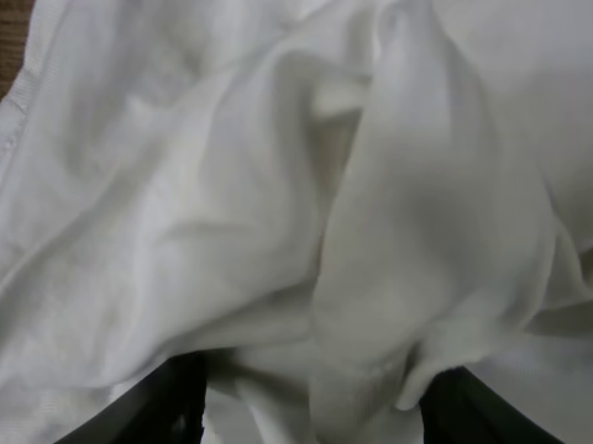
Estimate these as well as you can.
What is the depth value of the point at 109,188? 3.8 inches.
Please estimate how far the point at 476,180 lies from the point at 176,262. 2.8 inches.
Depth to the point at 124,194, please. 3.8 inches.
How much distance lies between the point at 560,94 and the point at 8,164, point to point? 5.1 inches.
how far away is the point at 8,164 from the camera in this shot 4.0 inches.
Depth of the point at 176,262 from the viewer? 3.8 inches.
